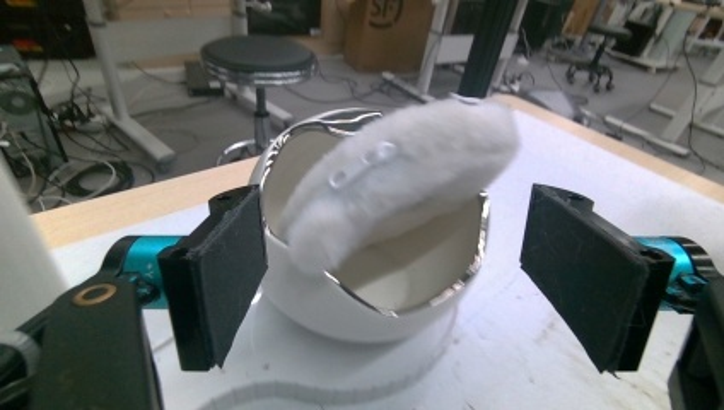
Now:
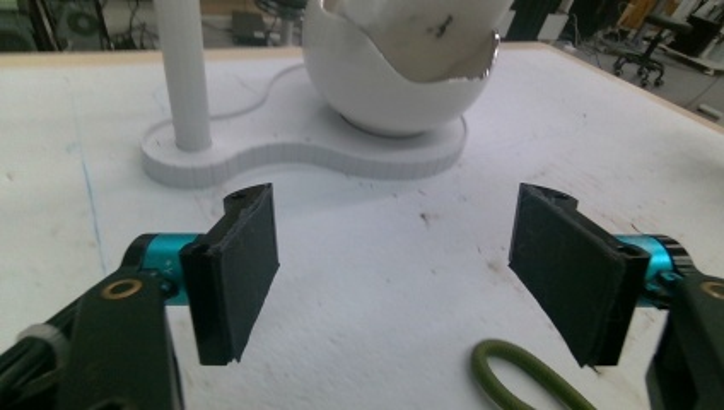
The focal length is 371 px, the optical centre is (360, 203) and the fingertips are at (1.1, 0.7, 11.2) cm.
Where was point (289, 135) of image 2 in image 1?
[240, 369]
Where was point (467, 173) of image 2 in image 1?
[466, 352]
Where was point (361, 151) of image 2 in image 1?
[335, 373]
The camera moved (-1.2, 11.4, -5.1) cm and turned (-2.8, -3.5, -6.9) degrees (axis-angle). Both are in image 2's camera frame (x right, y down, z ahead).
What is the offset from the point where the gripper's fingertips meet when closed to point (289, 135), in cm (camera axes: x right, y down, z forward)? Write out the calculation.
In image 1: (240, 369)
Lens distortion: small
Corrected for the turn = (240, 369) rotated by (2.8, 3.5, 6.9) degrees = (249, 331)
Disparity in y = 331 − 135 = 196 px
Pixels from centre = 331 − 203 = 128 px
Depth = (focal length × move down − pixels from centre × move ahead) ÷ disparity = (371 × 11.4 − 128 × (-5.1)) ÷ 196 = (4229.4 − (-652.8)) ÷ 196 = 4882.2 ÷ 196 = 24.9 cm
Right of the camera = (x − centre x) × depth ÷ focal length = (289 − 360) × 24.9 ÷ 371 = -4.8 cm
Down from the camera = (y − centre y) × depth ÷ focal length = (135 − 203) × 24.9 ÷ 371 = -4.6 cm
From the fingertips = (right, down, depth) − fingertips = (-4.8, -4.6, 24.9) − (1.1, 0.7, 11.2) = (-5.9, -5.3, 13.7) cm
Would closing now pinch that exact spot? no
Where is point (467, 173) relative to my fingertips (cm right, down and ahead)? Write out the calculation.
In image 1: (466, 352)
Lens distortion: small
Corrected for the turn = (466, 352) rotated by (2.8, 3.5, 6.9) degrees = (471, 347)
Disparity in y = 347 − 173 = 174 px
Pixels from centre = 347 − 203 = 144 px
Depth = (focal length × move down − pixels from centre × move ahead) ÷ disparity = (371 × 11.4 − 144 × (-5.1)) ÷ 174 = (4229.4 − (-734.4)) ÷ 174 = 4963.8 ÷ 174 = 28.5 cm
Right of the camera = (x − centre x) × depth ÷ focal length = (467 − 360) × 28.5 ÷ 371 = 8.2 cm
Down from the camera = (y − centre y) × depth ÷ focal length = (173 − 203) × 28.5 ÷ 371 = -2.3 cm
From the fingertips = (right, down, depth) − fingertips = (8.2, -2.3, 28.5) − (1.1, 0.7, 11.2) = (7.1, -3.0, 17.3) cm
Would closing now pinch that exact spot? no
